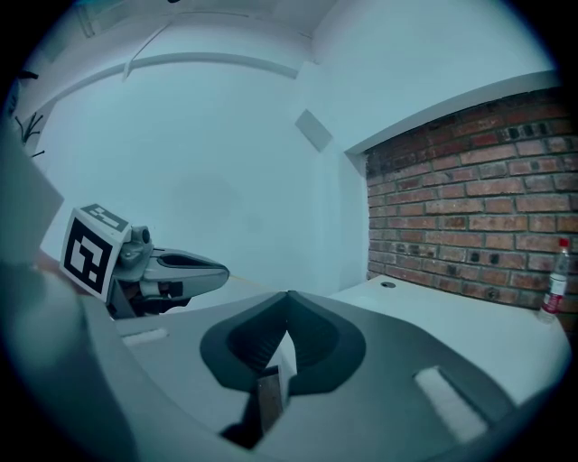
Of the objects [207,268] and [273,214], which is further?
[273,214]

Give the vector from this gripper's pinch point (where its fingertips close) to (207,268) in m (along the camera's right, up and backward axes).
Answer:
(-0.099, 0.002, -0.050)

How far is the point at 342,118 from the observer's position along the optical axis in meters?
0.58

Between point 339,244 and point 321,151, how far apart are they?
535mm

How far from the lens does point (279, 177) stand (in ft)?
2.15

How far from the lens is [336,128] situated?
60.2cm

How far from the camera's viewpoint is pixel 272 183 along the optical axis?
64.3cm

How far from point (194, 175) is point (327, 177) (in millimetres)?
649

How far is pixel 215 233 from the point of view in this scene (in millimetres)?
556

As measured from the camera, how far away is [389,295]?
0.40 metres

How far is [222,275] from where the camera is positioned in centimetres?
16.5

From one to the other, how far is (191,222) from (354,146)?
32.77 inches

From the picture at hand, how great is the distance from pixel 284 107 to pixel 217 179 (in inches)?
23.33

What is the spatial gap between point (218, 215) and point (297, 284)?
0.52m

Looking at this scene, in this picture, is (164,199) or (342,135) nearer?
(164,199)

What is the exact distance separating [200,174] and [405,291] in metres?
0.97

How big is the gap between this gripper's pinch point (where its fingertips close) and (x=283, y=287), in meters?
0.61

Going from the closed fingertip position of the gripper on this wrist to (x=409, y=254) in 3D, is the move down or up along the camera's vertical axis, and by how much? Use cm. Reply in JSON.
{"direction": "down", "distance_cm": 5.9}

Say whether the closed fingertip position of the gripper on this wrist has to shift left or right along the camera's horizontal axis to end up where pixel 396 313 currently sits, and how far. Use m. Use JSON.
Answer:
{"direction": "right", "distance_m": 0.321}

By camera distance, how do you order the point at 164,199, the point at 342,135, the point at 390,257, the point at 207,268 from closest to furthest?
the point at 207,268, the point at 164,199, the point at 390,257, the point at 342,135

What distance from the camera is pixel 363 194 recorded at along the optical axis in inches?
26.30

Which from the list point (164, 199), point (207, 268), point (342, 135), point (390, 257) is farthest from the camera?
point (342, 135)

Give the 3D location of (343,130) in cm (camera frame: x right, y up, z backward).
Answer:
(28.4, 51.9, -60.1)

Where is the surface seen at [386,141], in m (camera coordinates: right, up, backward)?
(0.479, 0.432, -0.519)

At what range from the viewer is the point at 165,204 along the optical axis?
0.46m

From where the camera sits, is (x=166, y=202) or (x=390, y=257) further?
(x=390, y=257)

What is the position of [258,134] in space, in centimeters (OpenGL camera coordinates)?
(-16.0, 48.4, -61.4)
